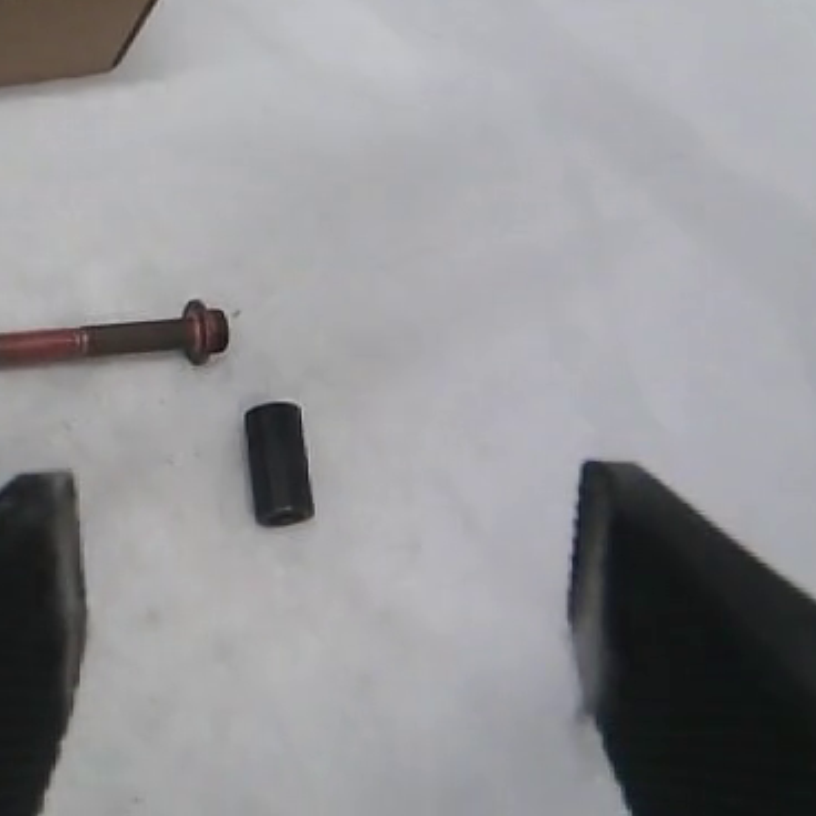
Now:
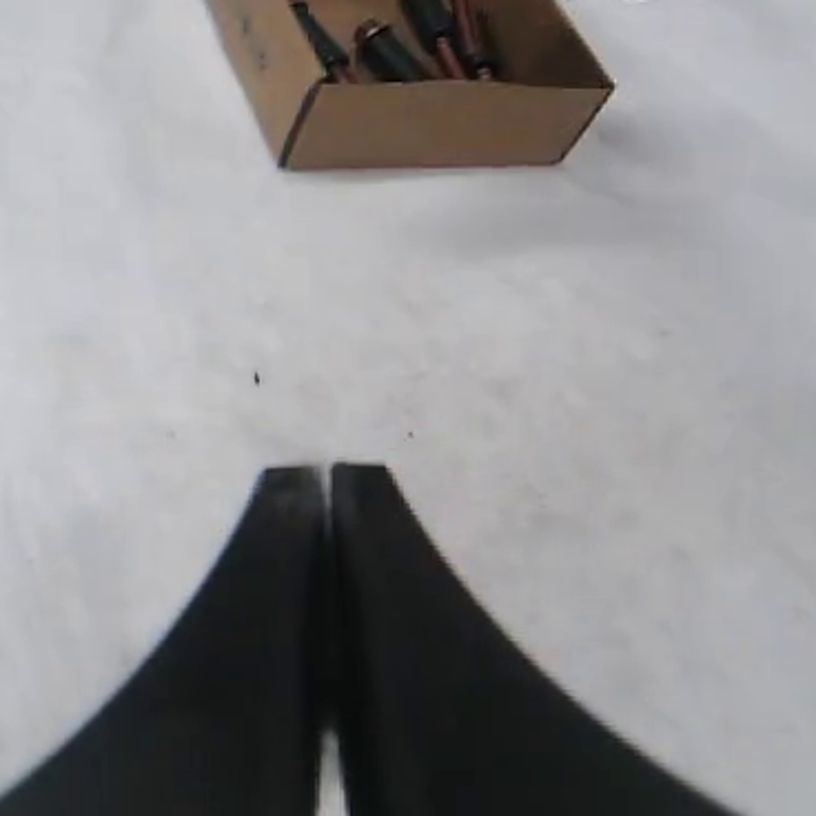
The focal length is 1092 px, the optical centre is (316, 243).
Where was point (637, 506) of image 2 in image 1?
[169, 591]
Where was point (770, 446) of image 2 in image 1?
[354, 450]
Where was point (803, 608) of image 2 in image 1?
[368, 679]
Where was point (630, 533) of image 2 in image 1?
[154, 637]
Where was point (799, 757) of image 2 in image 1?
out of view
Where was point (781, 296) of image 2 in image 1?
[392, 225]
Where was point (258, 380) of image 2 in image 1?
out of view
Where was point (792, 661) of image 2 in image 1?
[345, 763]
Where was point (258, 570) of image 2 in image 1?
on the gripper
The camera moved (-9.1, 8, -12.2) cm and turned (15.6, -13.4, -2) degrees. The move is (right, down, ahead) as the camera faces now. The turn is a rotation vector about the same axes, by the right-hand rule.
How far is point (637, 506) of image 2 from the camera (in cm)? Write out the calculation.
Match in image 1: (169, 591)
Lens distortion: small
Corrected for the turn = (169, 591) rotated by (-15.6, 13.4, 2) degrees = (405, 956)
Shift in y = 956 − 506 = 450 px
Pixels from centre = 956 − 243 = 713 px
Depth = (focal length × move down − pixels from centre × move ahead) / shift = (1092 × 8 − 713 × (-12.2)) / 450 = (8736 − (-8698.6)) / 450 = 17434.6 / 450 = 38.7 cm
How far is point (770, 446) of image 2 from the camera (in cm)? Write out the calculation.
Match in image 1: (354, 450)
Lens distortion: small
Corrected for the turn = (354, 450) rotated by (-15.6, 13.4, 2) degrees = (621, 806)
Shift in y = 806 − 446 = 360 px
Pixels from centre = 806 − 243 = 563 px
Depth = (focal length × move down − pixels from centre × move ahead) / shift = (1092 × 8 − 563 × (-12.2)) / 360 = (8736 − (-6868.6)) / 360 = 15604.6 / 360 = 43.3 cm
